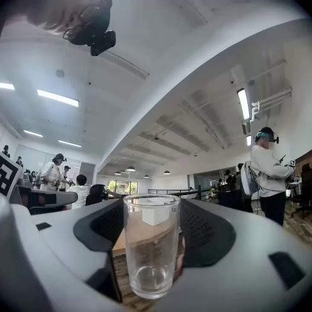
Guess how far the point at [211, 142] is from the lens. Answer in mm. 5021 mm
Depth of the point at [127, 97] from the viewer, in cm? 245.5 cm
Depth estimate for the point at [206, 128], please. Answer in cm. 335.2 cm
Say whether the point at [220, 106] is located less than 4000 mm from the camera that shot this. yes
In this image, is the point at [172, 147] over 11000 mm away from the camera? no
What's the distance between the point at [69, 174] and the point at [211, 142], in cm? 827.8 cm
